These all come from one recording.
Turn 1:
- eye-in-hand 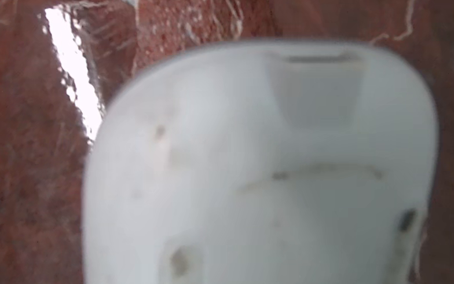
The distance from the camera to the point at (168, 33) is ten centimetres.
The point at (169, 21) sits ten centimetres from the camera.
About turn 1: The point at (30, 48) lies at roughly ten centimetres from the camera.
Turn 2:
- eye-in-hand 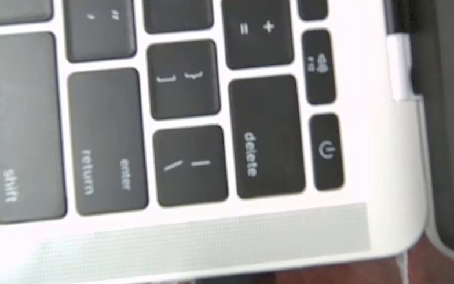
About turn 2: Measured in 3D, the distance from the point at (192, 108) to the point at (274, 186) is three centimetres.
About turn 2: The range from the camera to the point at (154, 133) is nine centimetres.
